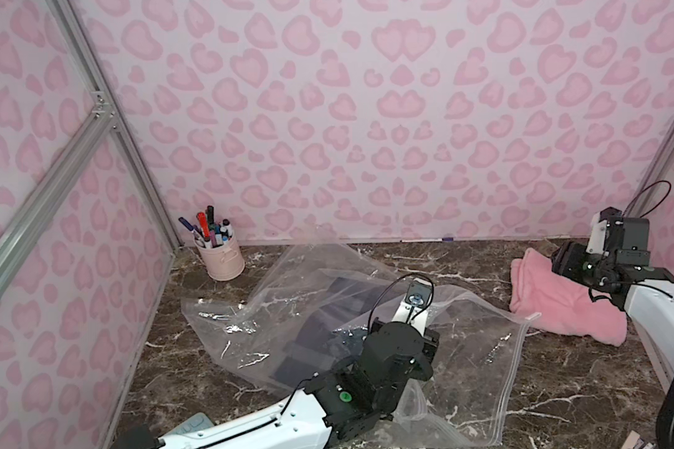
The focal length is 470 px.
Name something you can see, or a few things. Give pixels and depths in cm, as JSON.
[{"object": "pink pen holder cup", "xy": [227, 260], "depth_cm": 110.4}]
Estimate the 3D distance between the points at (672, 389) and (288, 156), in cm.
87.3
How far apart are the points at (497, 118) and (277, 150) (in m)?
0.50
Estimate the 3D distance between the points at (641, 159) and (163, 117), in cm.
108.0
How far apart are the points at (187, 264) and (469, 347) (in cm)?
73.5
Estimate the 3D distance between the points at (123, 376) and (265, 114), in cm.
66.0
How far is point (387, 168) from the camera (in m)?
1.11
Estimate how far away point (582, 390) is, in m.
0.97
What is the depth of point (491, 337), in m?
1.05
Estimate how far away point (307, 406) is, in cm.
54.5
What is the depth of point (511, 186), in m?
1.15
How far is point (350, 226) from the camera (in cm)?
123.9
